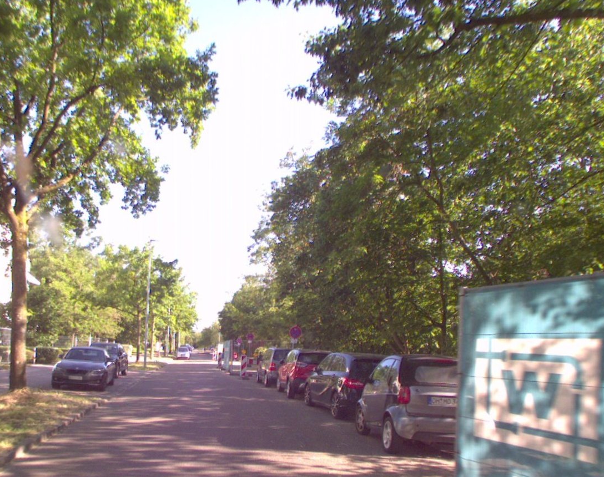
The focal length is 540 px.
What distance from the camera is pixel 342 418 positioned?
39.5ft

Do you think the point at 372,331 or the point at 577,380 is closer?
the point at 577,380

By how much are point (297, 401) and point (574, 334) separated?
1290 centimetres

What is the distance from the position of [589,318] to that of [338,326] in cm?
2403

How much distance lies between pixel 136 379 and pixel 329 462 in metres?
18.1

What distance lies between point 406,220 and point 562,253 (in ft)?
32.5

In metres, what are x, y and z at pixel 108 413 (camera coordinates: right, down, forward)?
(-4.45, 3.90, 11.35)

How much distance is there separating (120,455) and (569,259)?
824 centimetres

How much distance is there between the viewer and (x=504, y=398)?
3.77m

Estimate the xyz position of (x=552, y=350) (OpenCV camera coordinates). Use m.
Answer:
(1.47, 0.70, 3.53)

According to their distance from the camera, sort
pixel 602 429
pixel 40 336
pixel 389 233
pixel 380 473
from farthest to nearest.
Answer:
pixel 40 336, pixel 389 233, pixel 380 473, pixel 602 429

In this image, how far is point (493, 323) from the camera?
3.97 m

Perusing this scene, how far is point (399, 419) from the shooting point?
8.14 m

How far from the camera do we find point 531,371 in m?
3.64

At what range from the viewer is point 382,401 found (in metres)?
8.88

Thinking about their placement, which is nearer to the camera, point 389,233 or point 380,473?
point 380,473

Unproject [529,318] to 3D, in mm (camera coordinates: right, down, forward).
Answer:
(1398, 527, 3716)

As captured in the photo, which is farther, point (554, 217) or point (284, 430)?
point (554, 217)

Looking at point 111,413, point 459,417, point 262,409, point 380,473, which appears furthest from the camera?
point 262,409

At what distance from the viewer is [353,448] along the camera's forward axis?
27.4 feet

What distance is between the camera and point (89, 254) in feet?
227

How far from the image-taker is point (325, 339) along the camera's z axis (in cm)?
2783

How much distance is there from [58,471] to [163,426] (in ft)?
12.7
